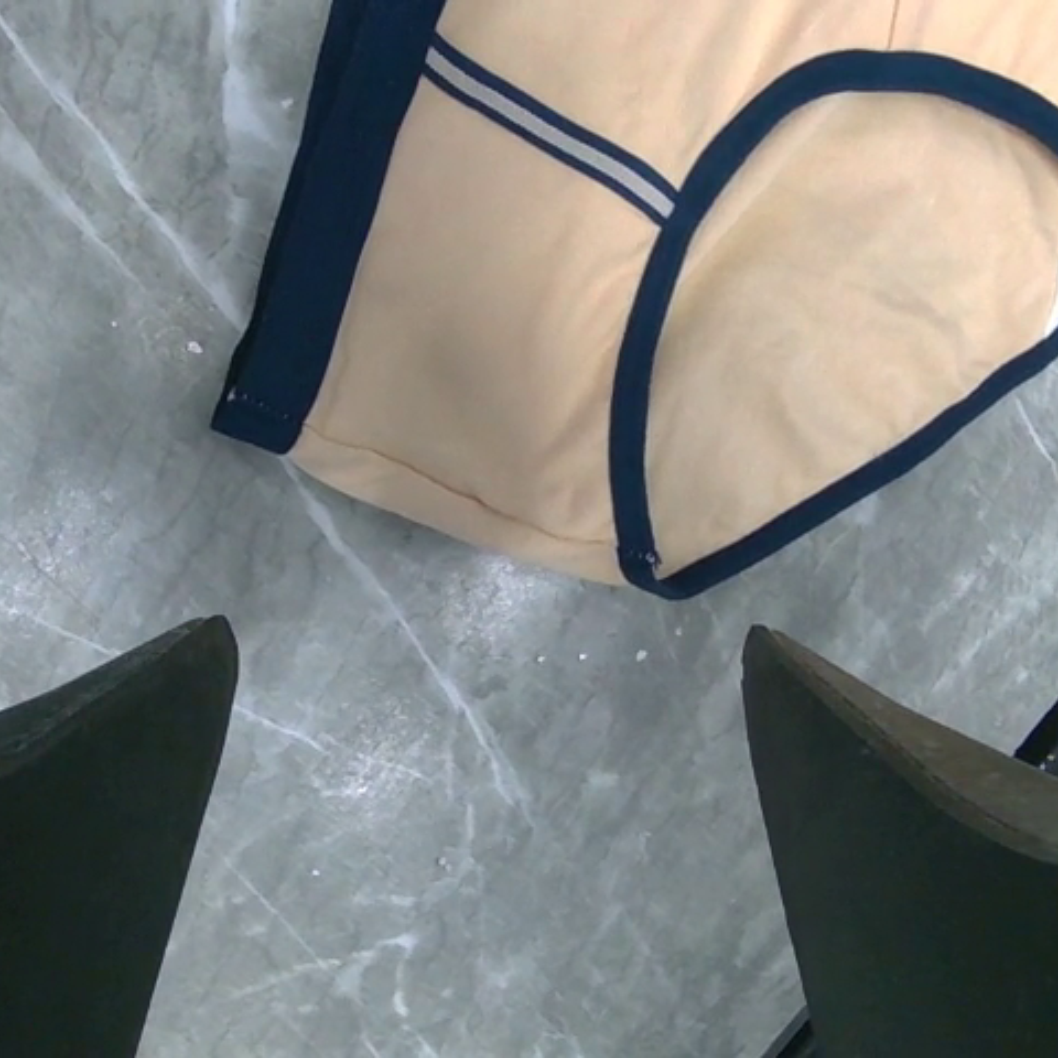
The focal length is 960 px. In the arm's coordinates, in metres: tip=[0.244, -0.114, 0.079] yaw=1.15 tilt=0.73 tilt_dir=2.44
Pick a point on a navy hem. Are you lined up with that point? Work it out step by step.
Navy hem: pixel (847, 71)
Going straight down, the gripper lands at: (423, 552)
Error right in the image ~ 0.095 m
Error up in the image ~ 0.107 m
Image right, in the arm's axes = (cos(yaw), sin(yaw)) = (cos(1.15), sin(1.15)) = (0.408, 0.913)
Image up, in the arm's axes = (-sin(yaw), cos(yaw)) = (-0.913, 0.408)
Move = error right * image right + error up * image up = 0.095 * (0.408, 0.913) + 0.107 * (-0.913, 0.408) = (-0.059, 0.130) m
New position = tip + move = (0.244, -0.114) + (-0.059, 0.130) = (0.185, 0.016) m
Length of the move = sqrt((-0.059)**2 + 0.130**2) = 0.143 m
Lined up (within 0.02 m)? 0.143 >= 0.02, so no
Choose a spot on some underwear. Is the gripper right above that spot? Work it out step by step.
Underwear: pixel (693, 243)
Going straight down, the gripper lands at: (423, 552)
Error right in the image ~ 0.061 m
Error up in the image ~ 0.069 m
Image right, in the arm's axes = (cos(yaw), sin(yaw)) = (cos(1.15), sin(1.15)) = (0.408, 0.913)
Image up, in the arm's axes = (-sin(yaw), cos(yaw)) = (-0.913, 0.408)
Move = error right * image right + error up * image up = 0.061 * (0.408, 0.913) + 0.069 * (-0.913, 0.408) = (-0.038, 0.084) m
New position = tip + move = (0.244, -0.114) + (-0.038, 0.084) = (0.206, -0.030) m
Length of the move = sqrt((-0.038)**2 + 0.084**2) = 0.092 m
Lined up (within 0.02 m)? 0.092 >= 0.02, so no
